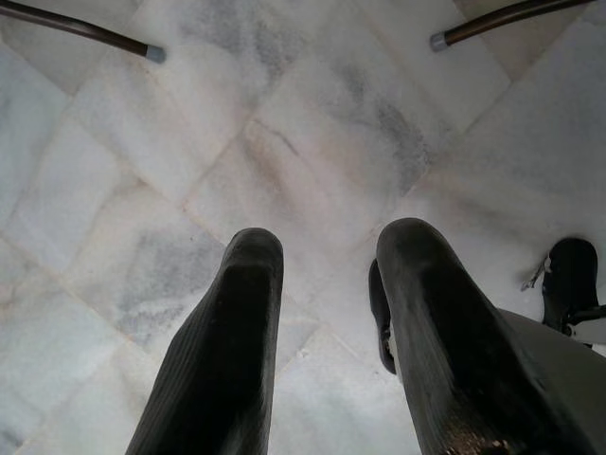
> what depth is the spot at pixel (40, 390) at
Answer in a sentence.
I'd say 0.746 metres.
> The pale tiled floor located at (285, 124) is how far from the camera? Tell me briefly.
About 0.657 metres.
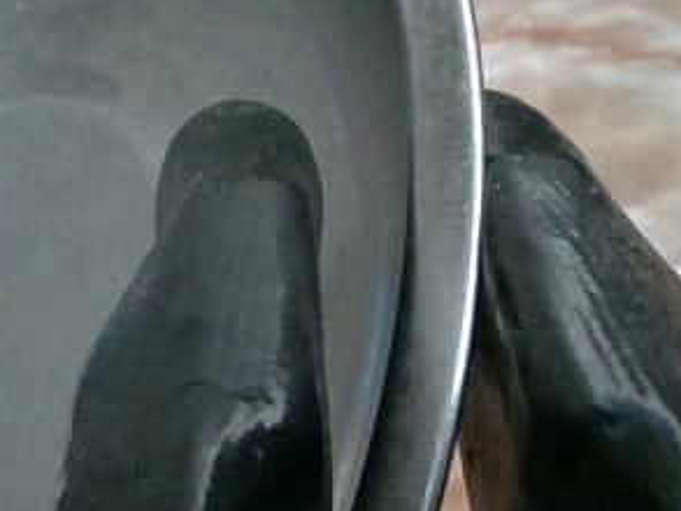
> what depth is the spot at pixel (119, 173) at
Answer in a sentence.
I'd say 0.152 metres.
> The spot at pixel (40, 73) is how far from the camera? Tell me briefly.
About 0.173 metres.
